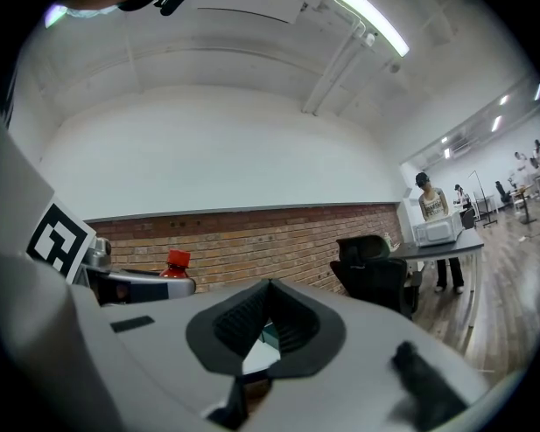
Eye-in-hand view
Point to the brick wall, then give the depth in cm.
(249, 240), 100 cm

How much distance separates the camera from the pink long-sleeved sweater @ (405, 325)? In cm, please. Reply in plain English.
I'd need a view that shows the pink long-sleeved sweater, and this one doesn't.

